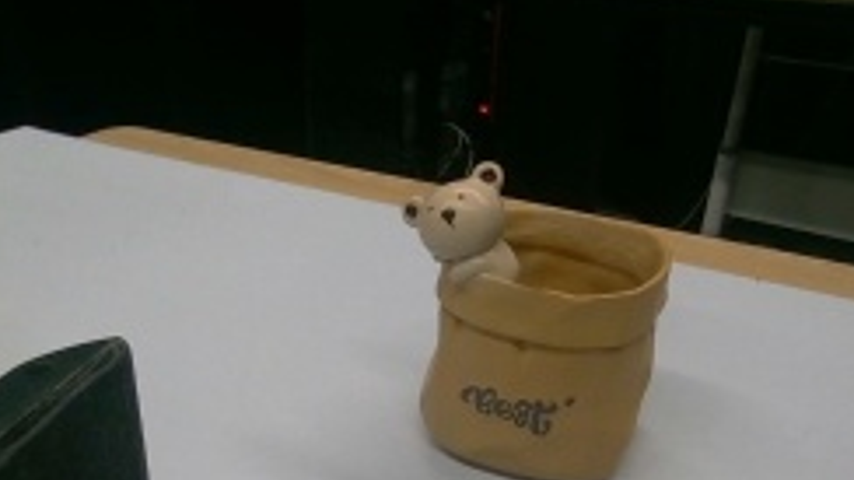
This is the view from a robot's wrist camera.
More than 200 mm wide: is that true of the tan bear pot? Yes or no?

no

